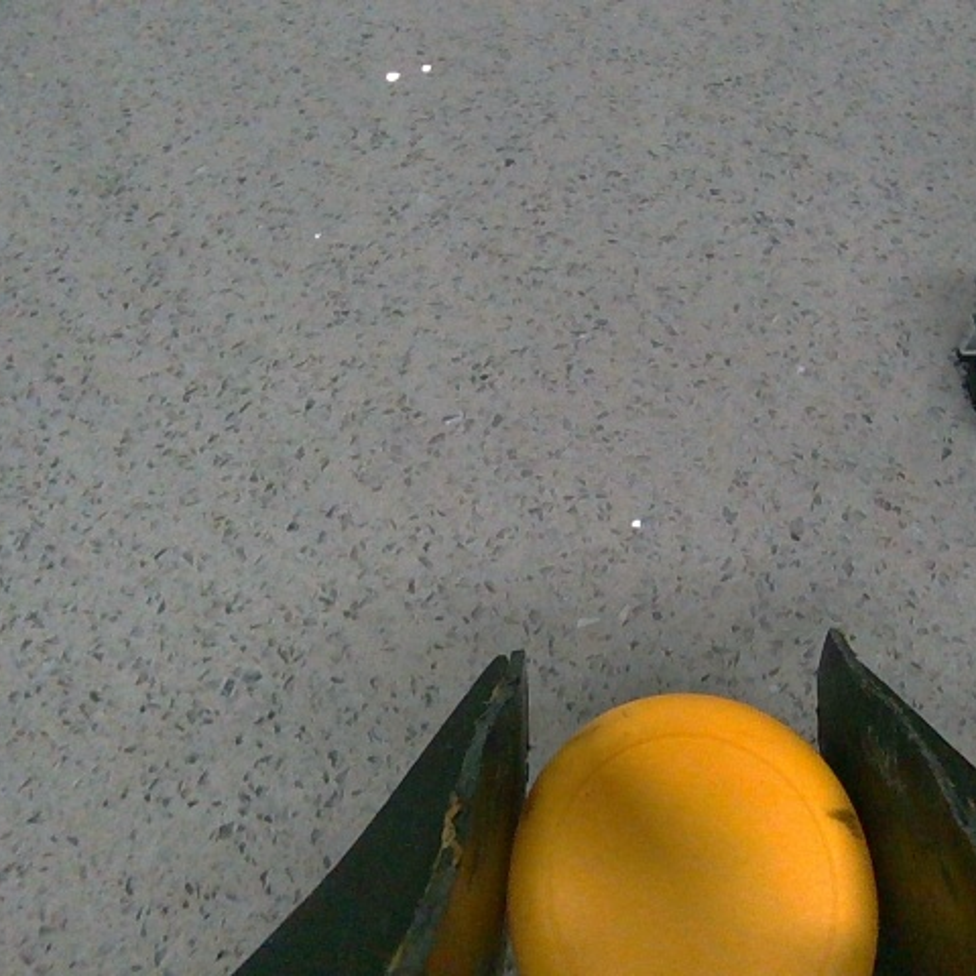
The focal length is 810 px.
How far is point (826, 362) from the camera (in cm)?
20.9
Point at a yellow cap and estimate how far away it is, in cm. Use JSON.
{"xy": [692, 844], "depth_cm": 7.8}
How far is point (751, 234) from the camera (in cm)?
23.3
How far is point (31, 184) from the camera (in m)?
0.244
